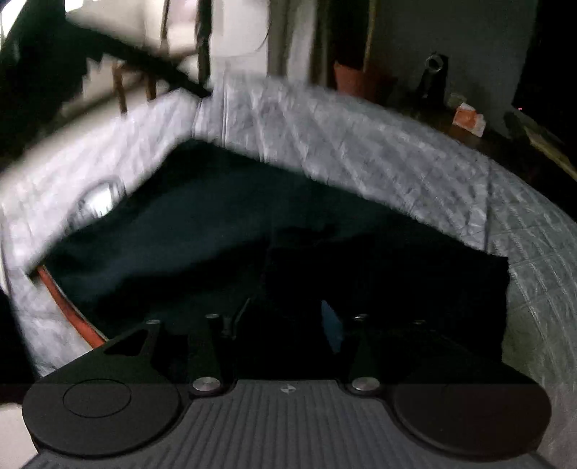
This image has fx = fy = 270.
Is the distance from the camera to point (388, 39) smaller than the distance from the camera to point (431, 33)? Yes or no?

No.

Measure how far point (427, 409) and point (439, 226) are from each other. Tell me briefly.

Estimated: 8.1 in.

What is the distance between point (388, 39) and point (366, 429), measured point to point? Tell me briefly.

About 44.5 in, straight-line.

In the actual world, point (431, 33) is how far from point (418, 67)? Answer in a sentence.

They're about 6.3 in apart.

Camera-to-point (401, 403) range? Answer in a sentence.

The depth is 1.9 in.

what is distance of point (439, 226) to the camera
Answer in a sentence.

It's roughly 8.5 in from the lens.

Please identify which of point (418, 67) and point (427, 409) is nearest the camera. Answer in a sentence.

The nearer one is point (427, 409).

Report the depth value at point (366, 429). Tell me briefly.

1.7 in or so.

